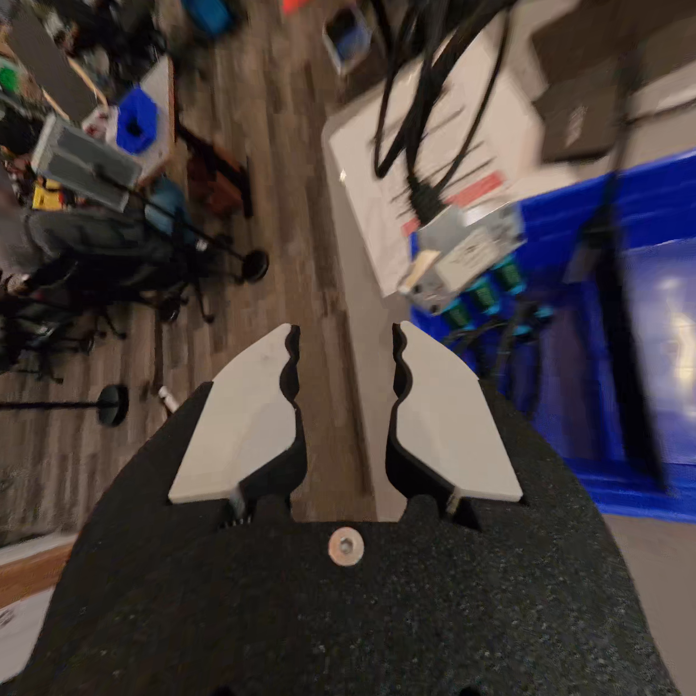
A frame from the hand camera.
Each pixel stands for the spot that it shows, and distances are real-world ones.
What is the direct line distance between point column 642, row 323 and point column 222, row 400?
13.3in.

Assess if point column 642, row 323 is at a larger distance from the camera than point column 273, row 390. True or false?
True.

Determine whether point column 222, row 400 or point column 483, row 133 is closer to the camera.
Point column 222, row 400.

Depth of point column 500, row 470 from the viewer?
2.6in.

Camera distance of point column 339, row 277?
68.7in.

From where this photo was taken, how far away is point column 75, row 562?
2.0in.

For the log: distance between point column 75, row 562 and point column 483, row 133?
18.0in.

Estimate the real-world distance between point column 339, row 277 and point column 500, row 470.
68.5in.

